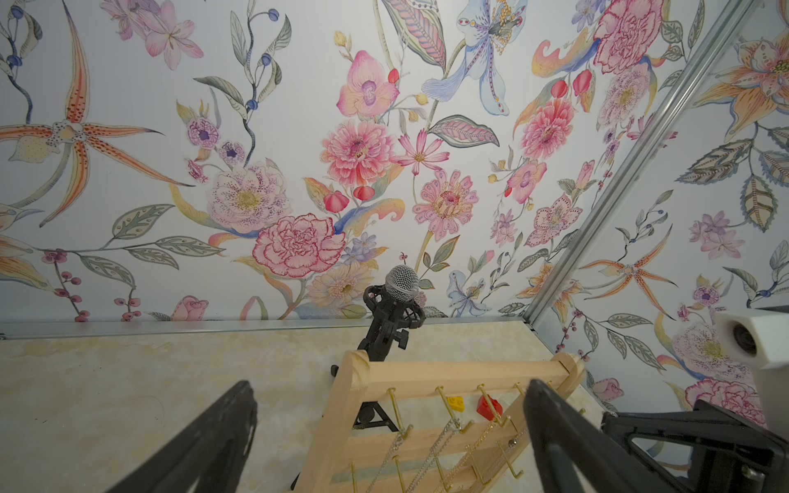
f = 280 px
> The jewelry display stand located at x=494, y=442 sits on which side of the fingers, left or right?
Right
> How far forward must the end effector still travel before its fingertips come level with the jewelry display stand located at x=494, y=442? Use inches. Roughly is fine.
4in
